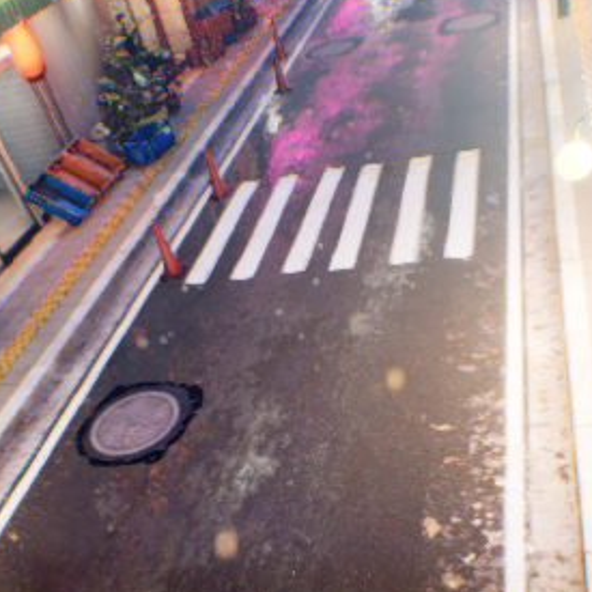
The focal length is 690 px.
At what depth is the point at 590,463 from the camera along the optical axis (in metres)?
5.50

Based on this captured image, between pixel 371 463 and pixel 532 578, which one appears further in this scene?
pixel 371 463

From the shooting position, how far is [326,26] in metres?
20.3

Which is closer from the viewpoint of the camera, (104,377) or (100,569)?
(100,569)

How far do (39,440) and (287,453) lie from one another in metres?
3.14

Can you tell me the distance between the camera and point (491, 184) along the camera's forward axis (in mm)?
10586

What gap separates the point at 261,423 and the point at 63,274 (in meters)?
5.20

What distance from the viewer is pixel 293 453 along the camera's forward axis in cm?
678

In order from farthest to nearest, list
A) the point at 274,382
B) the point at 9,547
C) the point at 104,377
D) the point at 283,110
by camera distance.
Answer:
the point at 283,110 → the point at 104,377 → the point at 274,382 → the point at 9,547

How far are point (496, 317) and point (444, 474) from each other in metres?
2.43

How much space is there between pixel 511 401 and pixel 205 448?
3183 millimetres

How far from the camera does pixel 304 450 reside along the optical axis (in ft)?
22.2

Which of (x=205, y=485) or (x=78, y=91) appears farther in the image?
(x=78, y=91)

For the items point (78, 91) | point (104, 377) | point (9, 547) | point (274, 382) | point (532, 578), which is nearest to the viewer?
point (532, 578)

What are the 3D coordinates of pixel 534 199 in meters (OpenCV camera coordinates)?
(3.30, -1.21, 9.88)

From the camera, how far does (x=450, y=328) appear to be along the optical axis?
25.9ft

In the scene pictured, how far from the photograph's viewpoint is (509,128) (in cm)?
1207

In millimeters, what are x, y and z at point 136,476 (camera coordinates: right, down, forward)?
(-1673, 1935, 7058)

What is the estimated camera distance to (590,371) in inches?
254

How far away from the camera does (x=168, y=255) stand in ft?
34.3

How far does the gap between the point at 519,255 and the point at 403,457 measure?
3.62m

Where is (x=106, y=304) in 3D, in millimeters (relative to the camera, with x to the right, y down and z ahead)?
(-2734, 239, 10325)

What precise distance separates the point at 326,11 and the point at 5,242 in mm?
12706
